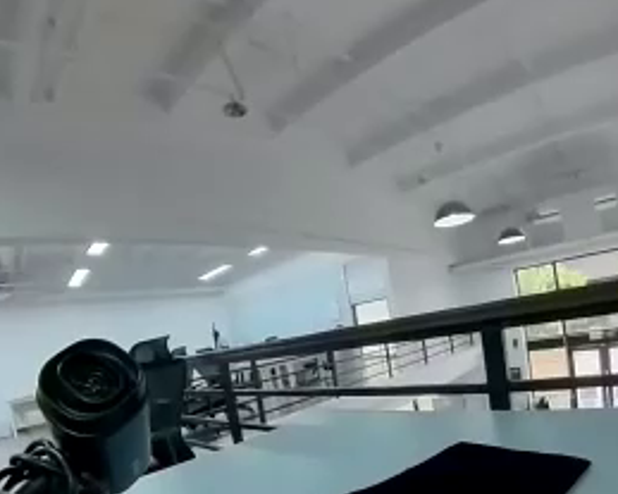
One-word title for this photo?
Indoors
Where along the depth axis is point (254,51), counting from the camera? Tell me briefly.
The camera sees point (254,51) at a depth of 3.43 meters.
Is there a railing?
Yes, a dark railing runs behind the pale surface.
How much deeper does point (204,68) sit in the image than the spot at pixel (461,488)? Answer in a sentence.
Seen from the camera, point (204,68) lies further off than the spot at pixel (461,488) by about 3.02 meters.
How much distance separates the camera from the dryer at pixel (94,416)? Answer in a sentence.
In this image, the depth of the dryer at pixel (94,416) is roughly 0.18 meters.
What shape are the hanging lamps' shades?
Shallow domes
